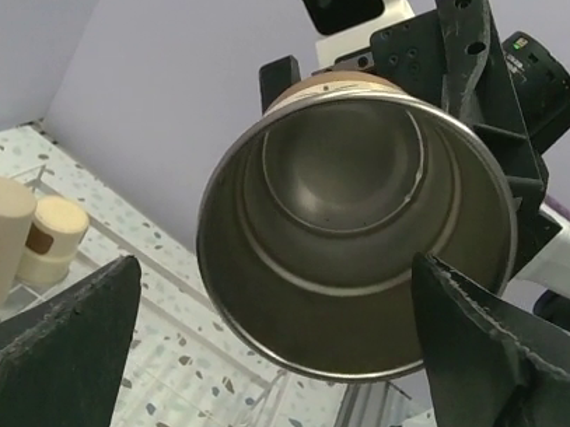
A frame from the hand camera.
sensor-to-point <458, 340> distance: 105mm
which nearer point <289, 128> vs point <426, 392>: Point <289, 128>
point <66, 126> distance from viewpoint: 1017mm
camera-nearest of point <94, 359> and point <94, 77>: Point <94, 359>
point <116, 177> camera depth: 1013mm
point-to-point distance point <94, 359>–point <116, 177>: 941mm
